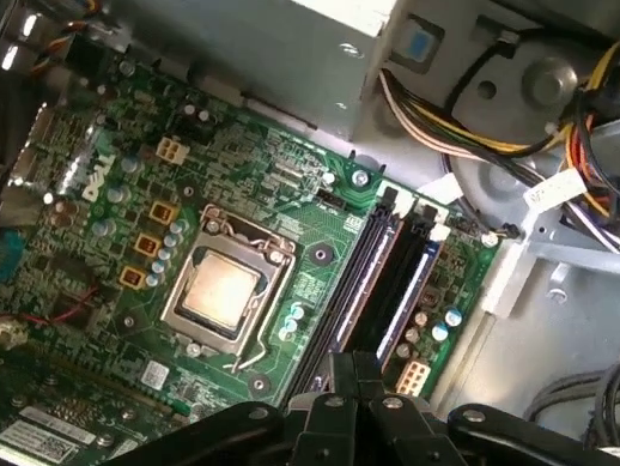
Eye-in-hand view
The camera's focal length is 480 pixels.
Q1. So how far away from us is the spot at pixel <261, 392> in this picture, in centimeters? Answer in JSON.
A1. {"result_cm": 24.6}

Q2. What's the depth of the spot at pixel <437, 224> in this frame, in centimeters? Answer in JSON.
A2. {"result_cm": 21.9}

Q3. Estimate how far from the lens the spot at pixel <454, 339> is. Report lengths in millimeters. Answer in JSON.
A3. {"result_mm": 242}

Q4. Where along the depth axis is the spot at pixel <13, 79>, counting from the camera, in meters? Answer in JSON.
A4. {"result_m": 0.174}

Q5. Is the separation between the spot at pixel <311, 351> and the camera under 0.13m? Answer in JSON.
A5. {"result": false}

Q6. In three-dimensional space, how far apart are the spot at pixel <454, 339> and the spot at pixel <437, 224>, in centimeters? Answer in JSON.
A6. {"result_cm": 6.5}

